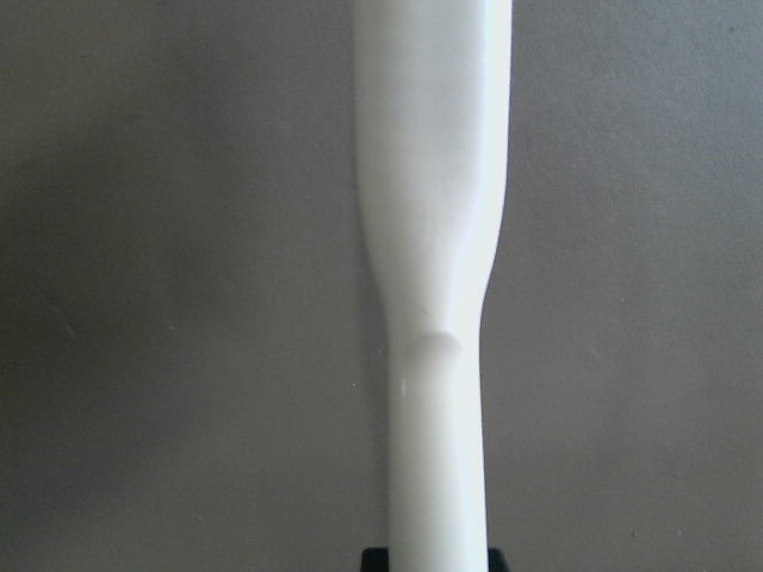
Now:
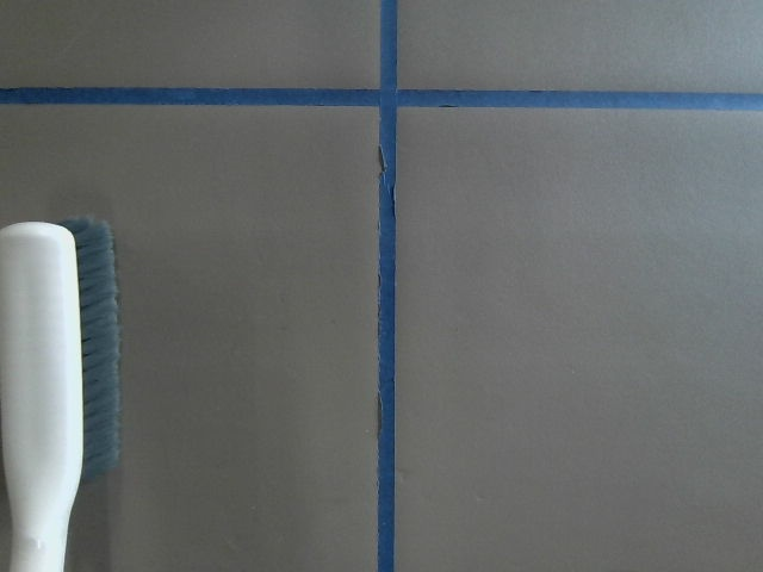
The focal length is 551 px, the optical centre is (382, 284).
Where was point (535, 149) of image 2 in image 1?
out of view
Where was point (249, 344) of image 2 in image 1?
[616, 71]
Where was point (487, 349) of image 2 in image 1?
out of view
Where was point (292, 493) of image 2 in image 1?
[674, 277]
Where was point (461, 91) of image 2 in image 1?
out of view
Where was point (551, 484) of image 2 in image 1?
out of view
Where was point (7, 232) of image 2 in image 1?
out of view
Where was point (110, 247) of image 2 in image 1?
out of view
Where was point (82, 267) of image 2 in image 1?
out of view
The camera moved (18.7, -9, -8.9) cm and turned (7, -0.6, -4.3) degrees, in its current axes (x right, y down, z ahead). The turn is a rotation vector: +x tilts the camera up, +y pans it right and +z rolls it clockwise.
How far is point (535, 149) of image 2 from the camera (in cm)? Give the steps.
Same point in image 1: out of view, so can't triangulate
Depth ≈ 33.0 cm
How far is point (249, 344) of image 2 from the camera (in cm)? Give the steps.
Same point in image 1: (616, 71)
Lens distortion: small
Corrected for the turn = (616, 71) rotated by (-7, 0.6, 4.3) degrees = (627, 162)
Parallax in x = 627 - 249 = 378 px
Pixels from centre = 627 - 382 = 245 px
Depth = (focal length · move right - pixels from centre · move ahead) / parallax = (551 · 18.7 - 245 · (-8.9)) / 378 = (10303.7 - (-2180.5)) / 378 = 12484.2 / 378 = 33.0 cm
